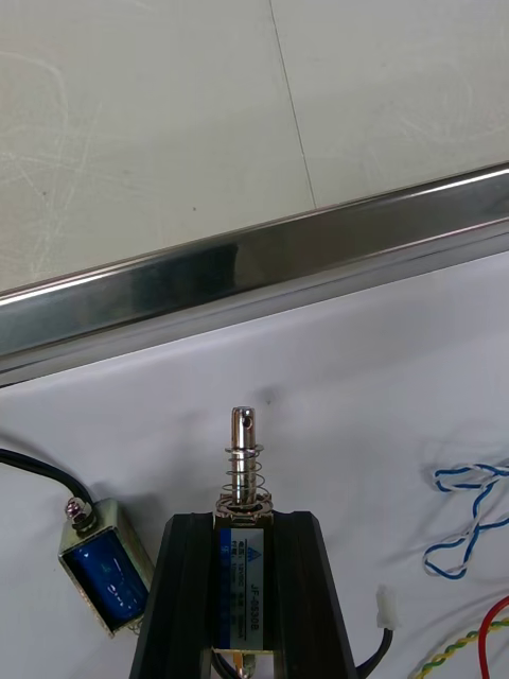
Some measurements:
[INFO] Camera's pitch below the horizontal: 76 deg
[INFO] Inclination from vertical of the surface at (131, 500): 90 deg
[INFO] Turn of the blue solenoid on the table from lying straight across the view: 63 deg
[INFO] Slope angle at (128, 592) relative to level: 4 deg
